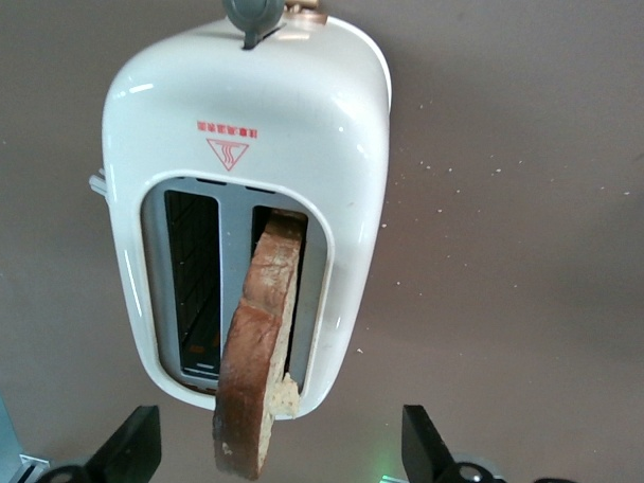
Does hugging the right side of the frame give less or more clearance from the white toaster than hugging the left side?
more
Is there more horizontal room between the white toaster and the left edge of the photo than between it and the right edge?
no
